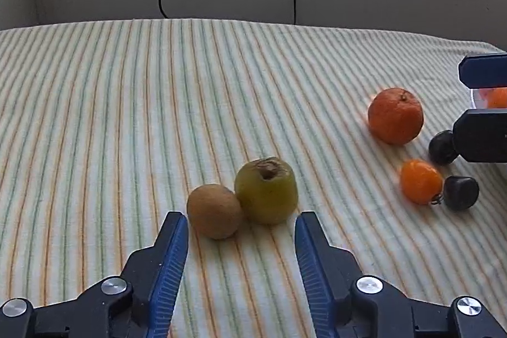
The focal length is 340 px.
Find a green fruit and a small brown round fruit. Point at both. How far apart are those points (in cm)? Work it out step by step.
Green fruit: pixel (265, 186), depth ≈ 15.7 cm
Small brown round fruit: pixel (213, 206), depth ≈ 15.3 cm
Gap in the image plane ≈ 2.5 cm
Depth gap = 15.7 − 15.3 = 0.4 cm
Total distance = √(gap in the image plane² + depth gap²) = √(2.5² + 0.4²) = 2.5 cm
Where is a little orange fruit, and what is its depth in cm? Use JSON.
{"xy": [394, 111], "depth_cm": 20.8}
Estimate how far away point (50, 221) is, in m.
0.149
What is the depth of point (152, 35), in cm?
28.6
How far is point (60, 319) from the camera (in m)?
0.067
